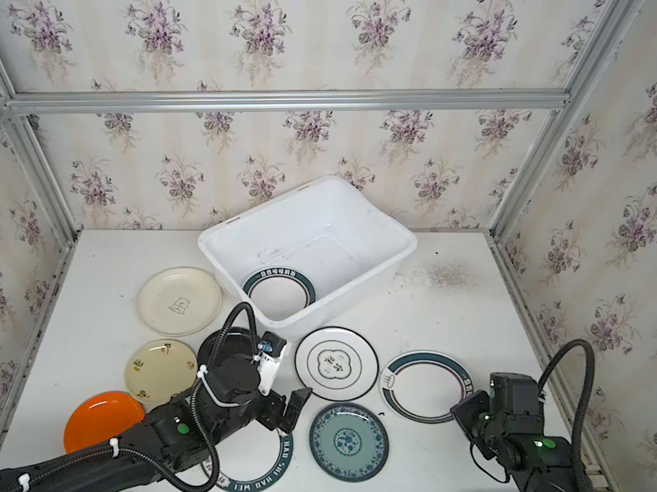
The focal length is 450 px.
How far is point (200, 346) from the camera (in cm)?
98.5
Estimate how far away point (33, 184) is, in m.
1.094
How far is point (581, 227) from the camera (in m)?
1.000
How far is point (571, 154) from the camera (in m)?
1.018
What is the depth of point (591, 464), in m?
0.870
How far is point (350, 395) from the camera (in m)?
0.916
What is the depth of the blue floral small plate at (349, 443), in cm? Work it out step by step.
Edge pixels: (321, 471), (377, 415)
Real span: about 15.3 cm
Span in the image = sqrt((377 - 321)^2 + (471 - 415)^2) = 79 px
Depth = focal length * real span / span in the image = 450 * 15.3 / 79 = 87.2 cm
